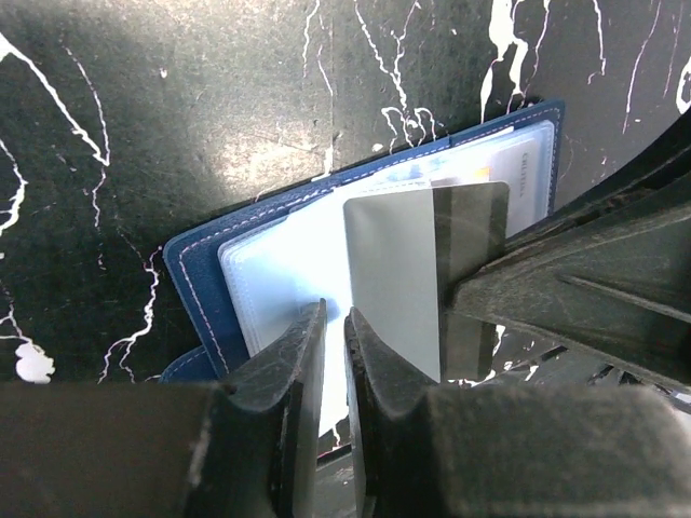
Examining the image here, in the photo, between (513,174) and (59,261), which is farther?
(513,174)

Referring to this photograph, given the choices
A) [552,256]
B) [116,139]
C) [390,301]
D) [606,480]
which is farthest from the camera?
[390,301]

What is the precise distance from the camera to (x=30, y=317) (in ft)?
0.364

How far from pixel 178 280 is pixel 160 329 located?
0.020 meters

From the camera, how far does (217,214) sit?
0.406ft

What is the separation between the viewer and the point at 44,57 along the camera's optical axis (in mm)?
91

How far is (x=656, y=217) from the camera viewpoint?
0.378ft

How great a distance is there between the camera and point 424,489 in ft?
0.116

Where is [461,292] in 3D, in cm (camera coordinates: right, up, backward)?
(4.3, -1.1, -14.8)

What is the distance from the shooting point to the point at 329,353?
158mm

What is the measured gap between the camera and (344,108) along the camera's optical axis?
0.129 metres

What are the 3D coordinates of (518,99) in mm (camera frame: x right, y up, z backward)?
(70, 62, -162)

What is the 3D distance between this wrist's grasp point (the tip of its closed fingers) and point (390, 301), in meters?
0.022

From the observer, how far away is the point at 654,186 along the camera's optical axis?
131 millimetres

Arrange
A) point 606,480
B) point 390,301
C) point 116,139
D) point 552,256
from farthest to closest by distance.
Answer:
point 390,301, point 552,256, point 116,139, point 606,480

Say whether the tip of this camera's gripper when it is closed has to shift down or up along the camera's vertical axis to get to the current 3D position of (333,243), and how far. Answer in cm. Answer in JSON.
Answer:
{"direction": "up", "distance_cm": 2.5}

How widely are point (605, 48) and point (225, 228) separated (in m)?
0.170

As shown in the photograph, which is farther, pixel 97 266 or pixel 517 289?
pixel 517 289

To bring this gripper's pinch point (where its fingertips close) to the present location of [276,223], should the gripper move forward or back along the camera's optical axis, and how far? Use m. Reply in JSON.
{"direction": "back", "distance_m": 0.020}

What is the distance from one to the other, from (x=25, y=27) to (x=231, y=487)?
100 millimetres

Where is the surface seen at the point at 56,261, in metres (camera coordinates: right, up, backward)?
(-0.073, 0.000, -0.108)

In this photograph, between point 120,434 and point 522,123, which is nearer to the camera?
point 120,434

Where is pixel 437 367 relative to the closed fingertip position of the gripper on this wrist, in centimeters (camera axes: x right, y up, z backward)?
(4.2, -2.4, -2.2)

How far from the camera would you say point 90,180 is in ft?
0.343

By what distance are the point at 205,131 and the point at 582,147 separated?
0.168 metres

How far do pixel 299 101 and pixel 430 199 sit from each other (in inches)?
2.12
